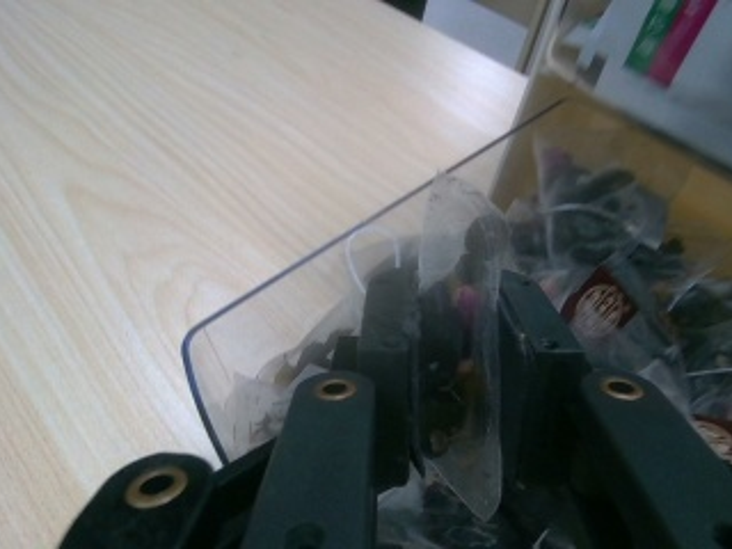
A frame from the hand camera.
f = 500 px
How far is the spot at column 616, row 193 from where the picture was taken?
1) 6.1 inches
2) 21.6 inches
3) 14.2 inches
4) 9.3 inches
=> 1)
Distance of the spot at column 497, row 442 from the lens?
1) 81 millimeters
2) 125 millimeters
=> 1)
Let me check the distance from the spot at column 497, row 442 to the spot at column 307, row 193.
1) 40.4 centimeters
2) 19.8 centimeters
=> 2)
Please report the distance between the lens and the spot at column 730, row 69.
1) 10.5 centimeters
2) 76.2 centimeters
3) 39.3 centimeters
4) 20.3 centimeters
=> 1)
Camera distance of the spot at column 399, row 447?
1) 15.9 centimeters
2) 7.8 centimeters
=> 2)
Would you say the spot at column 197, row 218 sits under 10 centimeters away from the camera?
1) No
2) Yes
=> 1)
